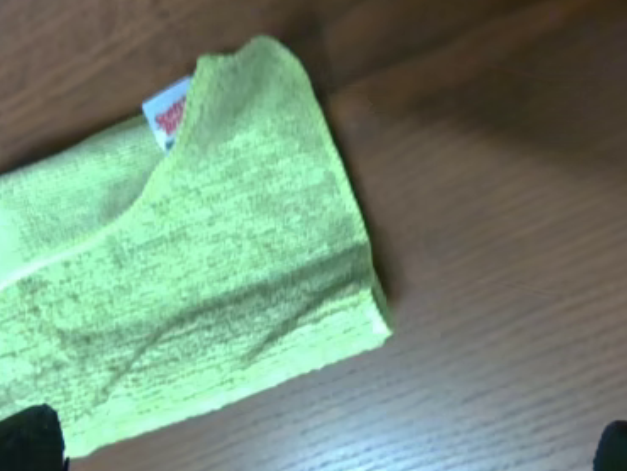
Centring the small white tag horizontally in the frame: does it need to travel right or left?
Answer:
right
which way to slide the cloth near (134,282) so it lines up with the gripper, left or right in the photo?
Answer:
right
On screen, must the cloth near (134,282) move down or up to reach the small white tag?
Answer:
up
